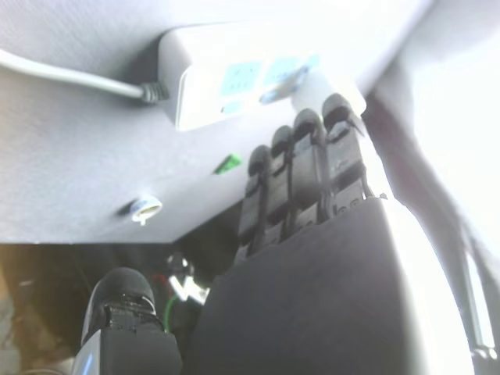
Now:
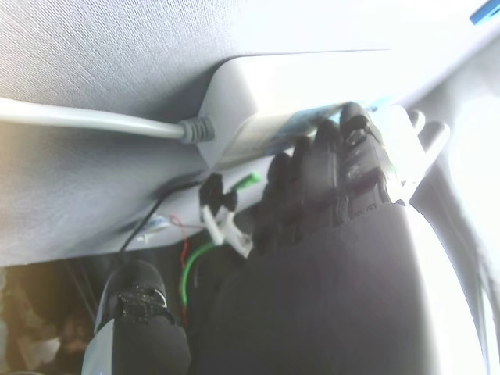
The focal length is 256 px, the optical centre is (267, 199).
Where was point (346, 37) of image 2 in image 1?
[270, 10]
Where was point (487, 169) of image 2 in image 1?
[448, 130]
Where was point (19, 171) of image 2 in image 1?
[31, 128]
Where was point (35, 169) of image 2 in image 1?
[43, 127]
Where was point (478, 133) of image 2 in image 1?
[434, 98]
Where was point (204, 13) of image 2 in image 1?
out of view
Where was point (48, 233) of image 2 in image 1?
[54, 205]
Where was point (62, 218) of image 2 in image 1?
[66, 188]
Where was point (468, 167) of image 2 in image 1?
[432, 132]
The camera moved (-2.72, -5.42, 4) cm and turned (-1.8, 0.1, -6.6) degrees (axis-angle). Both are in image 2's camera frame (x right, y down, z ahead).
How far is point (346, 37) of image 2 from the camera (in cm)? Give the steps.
Same point in image 1: (270, 10)
Lens distortion: small
Without the rotation = (270, 10) rotated by (1.8, -0.1, 6.6) degrees = (292, -1)
Parallax in x = 292 - 346 = -54 px
Pixels from centre = 292 - 267 = 25 px
Depth = (focal length · move right - pixels from centre · move ahead) / parallax = (256 · (-2.72) - 25 · 4) / (-54) = (-696.32 - 100) / (-54) = -796.32 / (-54) = 14.7 cm
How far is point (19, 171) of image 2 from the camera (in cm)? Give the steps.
Same point in image 1: (31, 128)
Lens distortion: small
Without the rotation = (31, 128) rotated by (1.8, -0.1, 6.6) degrees = (38, 92)
Parallax in y = 92 - 171 = -79 px
Pixels from centre = 92 - 199 = -107 px
Depth = (focal length · move down - pixels from centre · move ahead) / parallax = (256 · (-5.42) - (-107) · 4) / (-79) = (-1387.52 - (-428)) / (-79) = -959.52 / (-79) = 12.1 cm
